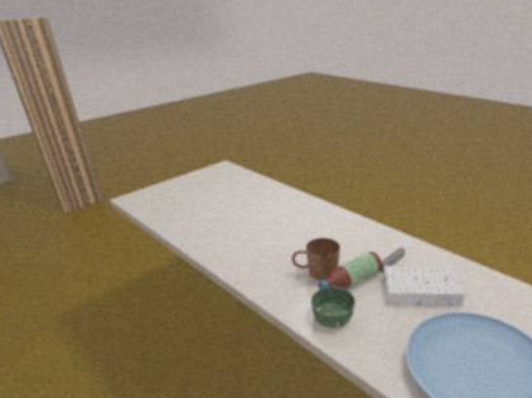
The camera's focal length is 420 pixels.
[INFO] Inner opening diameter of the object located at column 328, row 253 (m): 0.09 meters
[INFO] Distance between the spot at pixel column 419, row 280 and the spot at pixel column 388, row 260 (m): 0.12 meters
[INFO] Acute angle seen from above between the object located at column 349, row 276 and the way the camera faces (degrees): 61 degrees
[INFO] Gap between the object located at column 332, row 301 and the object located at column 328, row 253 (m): 0.07 meters
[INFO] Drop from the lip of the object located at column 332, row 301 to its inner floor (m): 0.04 meters
